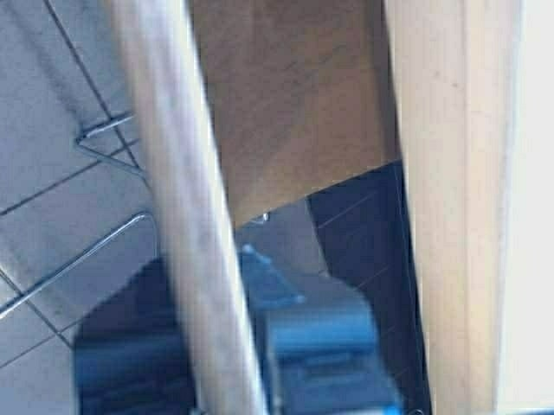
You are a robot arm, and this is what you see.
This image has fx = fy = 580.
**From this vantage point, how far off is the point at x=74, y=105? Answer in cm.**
81.6 cm

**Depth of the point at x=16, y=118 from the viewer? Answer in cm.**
78.2 cm

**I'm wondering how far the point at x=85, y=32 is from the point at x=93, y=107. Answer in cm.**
10.7 cm

